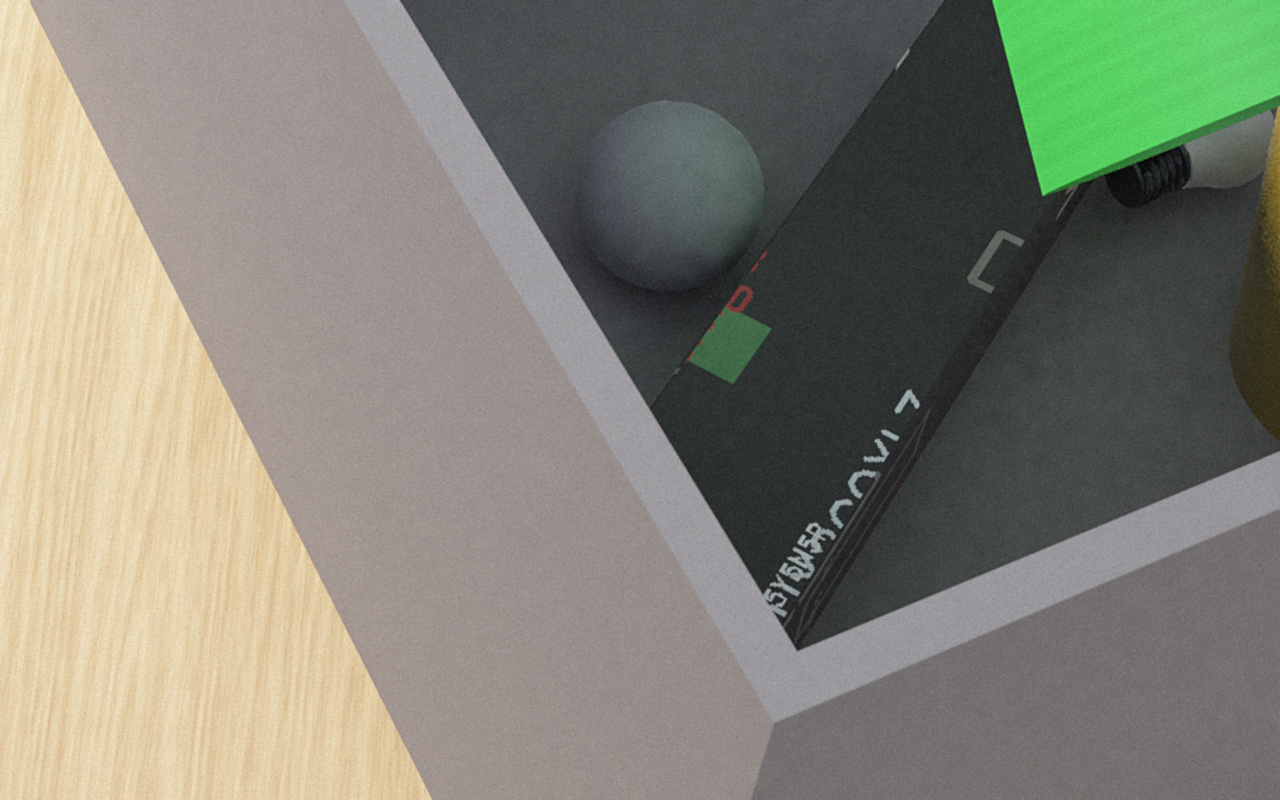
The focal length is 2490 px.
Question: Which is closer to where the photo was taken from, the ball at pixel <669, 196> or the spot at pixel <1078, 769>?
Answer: the spot at pixel <1078, 769>

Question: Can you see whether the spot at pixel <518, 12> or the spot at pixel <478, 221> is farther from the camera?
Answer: the spot at pixel <518, 12>

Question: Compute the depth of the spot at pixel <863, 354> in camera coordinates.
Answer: around 48.5 centimeters

